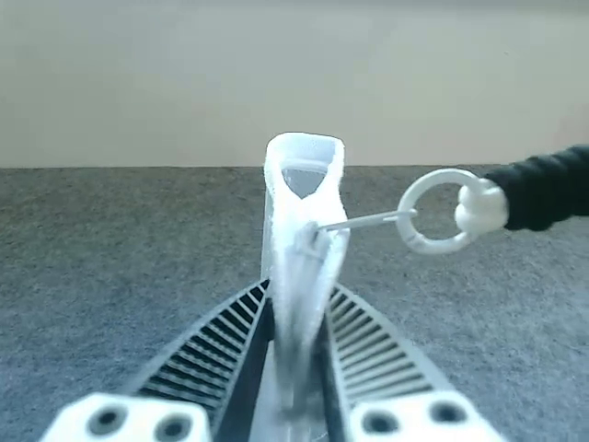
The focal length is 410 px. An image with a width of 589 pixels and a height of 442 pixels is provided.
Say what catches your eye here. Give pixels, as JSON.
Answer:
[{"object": "zipper ring", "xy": [441, 211]}]

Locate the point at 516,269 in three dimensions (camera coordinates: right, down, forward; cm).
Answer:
(23.7, 5.1, 44.4)

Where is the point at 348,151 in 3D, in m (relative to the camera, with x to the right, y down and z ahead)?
(0.078, -0.098, 0.584)

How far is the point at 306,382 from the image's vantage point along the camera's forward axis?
0.383 feet

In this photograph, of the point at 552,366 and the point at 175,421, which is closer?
the point at 175,421

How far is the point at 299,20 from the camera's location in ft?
1.57

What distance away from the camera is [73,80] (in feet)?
1.69

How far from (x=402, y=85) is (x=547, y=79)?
0.612 feet

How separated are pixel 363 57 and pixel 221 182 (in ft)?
0.77

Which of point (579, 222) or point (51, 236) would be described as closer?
point (51, 236)

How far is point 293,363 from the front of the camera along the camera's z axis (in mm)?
120

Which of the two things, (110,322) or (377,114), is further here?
(377,114)

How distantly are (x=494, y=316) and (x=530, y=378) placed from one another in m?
0.06

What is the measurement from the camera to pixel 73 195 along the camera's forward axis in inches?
19.39

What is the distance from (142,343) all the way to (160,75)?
1.082 feet

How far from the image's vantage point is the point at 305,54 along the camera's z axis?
0.50 m

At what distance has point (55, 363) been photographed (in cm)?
32.2

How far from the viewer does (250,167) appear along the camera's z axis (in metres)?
0.58
